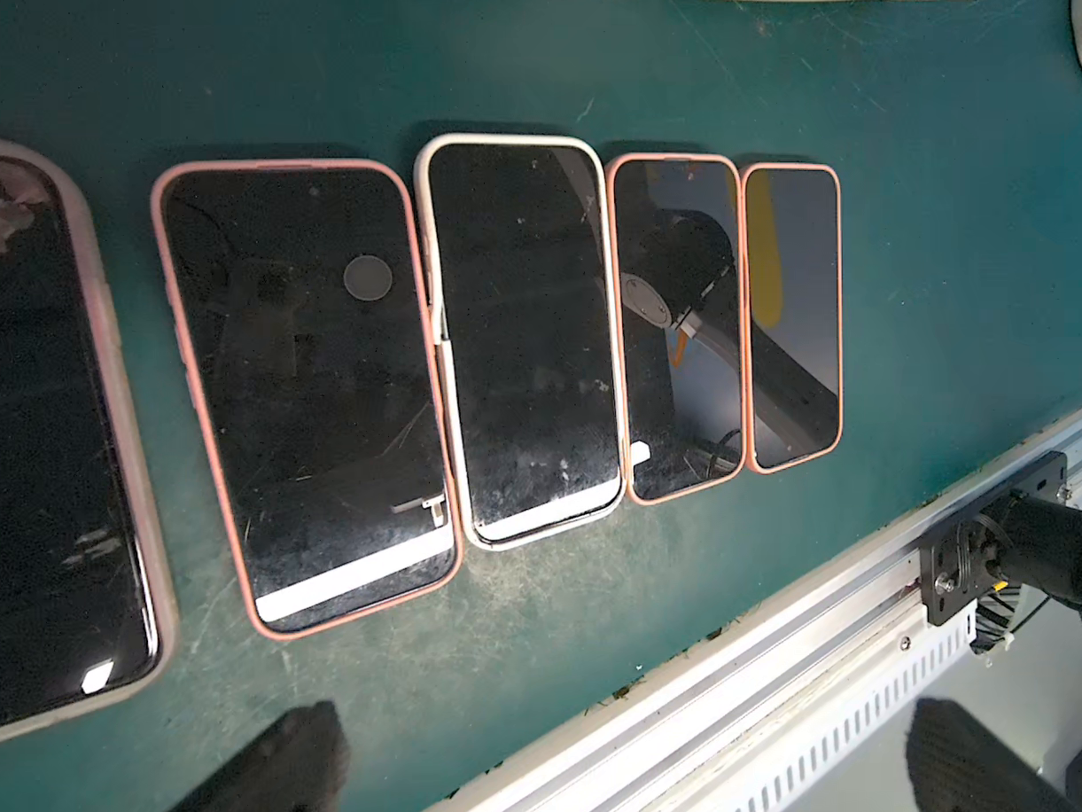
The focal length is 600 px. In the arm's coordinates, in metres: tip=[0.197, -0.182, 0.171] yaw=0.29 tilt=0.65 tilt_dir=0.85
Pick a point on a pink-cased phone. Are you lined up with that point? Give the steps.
Pink-cased phone: pixel (205, 165)
Where the gripper would land if lowered vertically: (410, 457)
Gap right in the picture: about -0.055 m
Gap up in the picture: about 0.096 m
Picture right, in the arm's axes = (cos(yaw), sin(yaw)) = (cos(0.29), sin(0.29)) = (0.958, 0.286)
Picture up, in the arm's axes = (-sin(yaw), cos(yaw)) = (-0.286, 0.958)
Move = gap right * picture right + gap up * picture up = -0.055 * (0.958, 0.286) + 0.096 * (-0.286, 0.958) = (-0.080, 0.076) m
Target = tip + move = (0.197, -0.182) + (-0.080, 0.076) = (0.117, -0.106) m
Distance to move = sqrt((-0.080)^2 + 0.076^2) = 0.110 m
Lined up (within 0.02 m)? 0.110 >= 0.02, so no
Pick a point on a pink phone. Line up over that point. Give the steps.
Pink phone: pixel (790, 194)
Where the gripper would land if lowered vertically: (410, 457)
Gap right in the picture: about 0.196 m
Gap up in the picture: about 0.101 m
Picture right, in the arm's axes = (cos(yaw), sin(yaw)) = (cos(0.29), sin(0.29)) = (0.958, 0.286)
Picture up, in the arm's axes = (-sin(yaw), cos(yaw)) = (-0.286, 0.958)
Move = gap right * picture right + gap up * picture up = 0.196 * (0.958, 0.286) + 0.101 * (-0.286, 0.958) = (0.159, 0.153) m
Target = tip + move = (0.197, -0.182) + (0.159, 0.153) = (0.356, -0.029) m
Distance to move = sqrt(0.159^2 + 0.153^2) = 0.221 m
Lined up before moving (within 0.02 m)? 0.221 >= 0.02, so no
